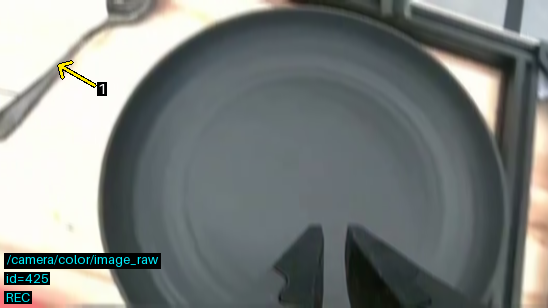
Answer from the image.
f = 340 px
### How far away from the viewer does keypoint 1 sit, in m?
0.25 m.

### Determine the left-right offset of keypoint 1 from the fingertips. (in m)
0.19 m left.

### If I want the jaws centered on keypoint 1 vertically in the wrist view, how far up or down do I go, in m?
0.05 m up.

